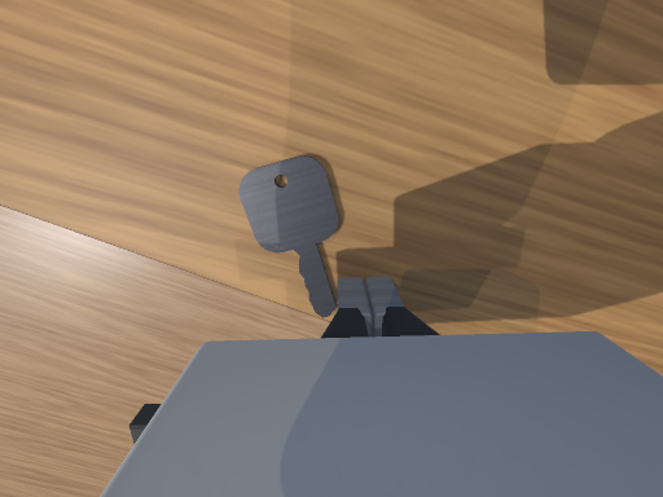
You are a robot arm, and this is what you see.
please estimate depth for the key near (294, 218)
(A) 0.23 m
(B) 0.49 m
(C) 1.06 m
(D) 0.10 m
D
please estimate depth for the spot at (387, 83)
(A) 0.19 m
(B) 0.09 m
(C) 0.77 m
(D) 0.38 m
B
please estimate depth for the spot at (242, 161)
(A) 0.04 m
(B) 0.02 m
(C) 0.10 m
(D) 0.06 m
C
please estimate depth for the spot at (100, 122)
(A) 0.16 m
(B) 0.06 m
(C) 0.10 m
C
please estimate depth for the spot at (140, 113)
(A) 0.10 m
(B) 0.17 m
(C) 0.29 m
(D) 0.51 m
A
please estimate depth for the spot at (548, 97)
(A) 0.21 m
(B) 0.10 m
B
